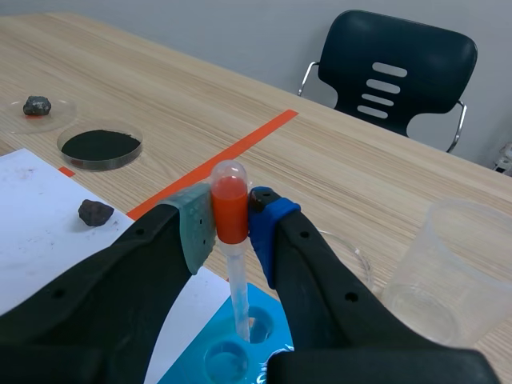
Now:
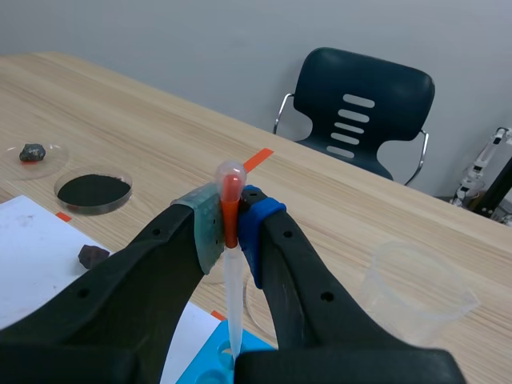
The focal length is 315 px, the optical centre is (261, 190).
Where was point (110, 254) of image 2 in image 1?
[114, 211]
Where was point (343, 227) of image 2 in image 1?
[378, 193]
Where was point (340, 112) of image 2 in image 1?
[368, 82]
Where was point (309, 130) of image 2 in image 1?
[334, 102]
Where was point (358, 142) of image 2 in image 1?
[386, 115]
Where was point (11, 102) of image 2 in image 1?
[20, 58]
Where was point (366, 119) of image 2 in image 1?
[397, 90]
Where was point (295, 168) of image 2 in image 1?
[322, 130]
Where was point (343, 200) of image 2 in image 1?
[377, 165]
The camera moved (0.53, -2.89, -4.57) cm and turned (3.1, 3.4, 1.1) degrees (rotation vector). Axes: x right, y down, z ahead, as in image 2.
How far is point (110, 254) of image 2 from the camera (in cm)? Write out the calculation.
Match in image 1: (114, 211)
Lens distortion: small
With the camera's turn undone = (114, 211) rotated by (-3.1, -3.4, -1.1) degrees = (90, 232)
Shift in y = 232 - 254 = -22 px
Pixels from centre = 232 - 190 = 42 px
Depth = (focal length × move down - pixels from centre × move ahead) / shift = (315 × (-2.89) - 42 × (-4.57)) / (-22) = (-910.35 - (-191.94)) / (-22) = -718.41 / (-22) = 32.7 cm
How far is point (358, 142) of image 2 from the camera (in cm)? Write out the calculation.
Match in image 1: (386, 115)
Lens distortion: small
With the camera's turn undone = (386, 115) rotated by (-3.1, -3.4, -1.1) degrees = (362, 132)
Shift in y = 132 - 142 = -10 px
Pixels from centre = 132 - 190 = -58 px
Depth = (focal length × move down - pixels from centre × move ahead) / shift = (315 × (-2.89) - (-58) × (-4.57)) / (-10) = (-910.35 - 265.06) / (-10) = -1175.41 / (-10) = 117.5 cm
